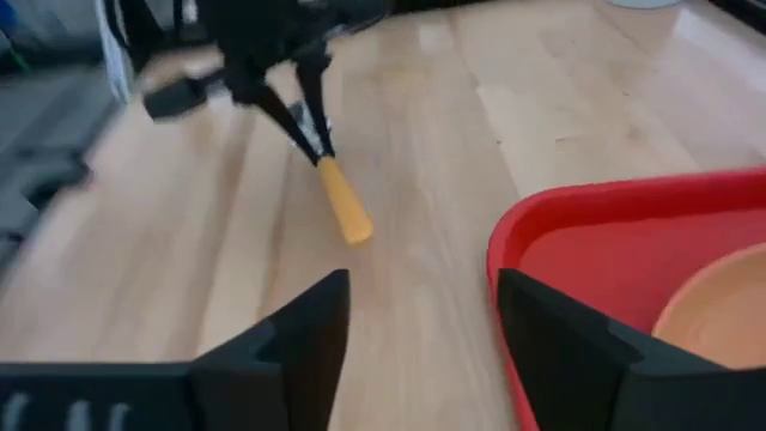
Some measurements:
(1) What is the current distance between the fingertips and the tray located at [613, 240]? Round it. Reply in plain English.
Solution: The Euclidean distance from the gripper fingertips to the tray located at [613, 240] is 20 cm.
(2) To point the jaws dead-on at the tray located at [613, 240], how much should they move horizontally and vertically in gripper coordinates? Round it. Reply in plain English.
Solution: Aligning the claw with the tray located at [613, 240] in the gripper's frame takes 14 cm to the right and 5 cm down.
